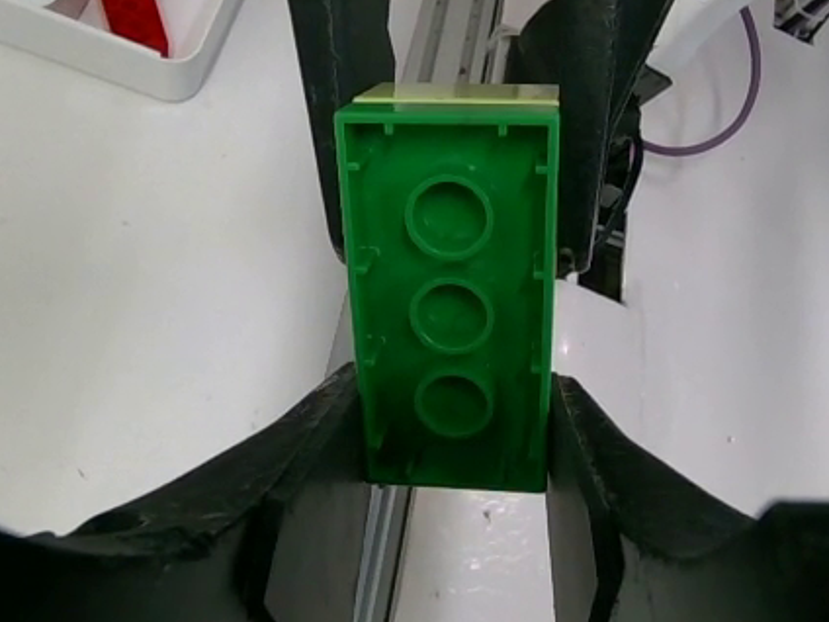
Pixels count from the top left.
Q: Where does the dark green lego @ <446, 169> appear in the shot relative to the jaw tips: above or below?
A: above
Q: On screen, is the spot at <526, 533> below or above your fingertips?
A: below
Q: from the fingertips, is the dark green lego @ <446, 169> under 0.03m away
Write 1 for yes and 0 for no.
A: 0
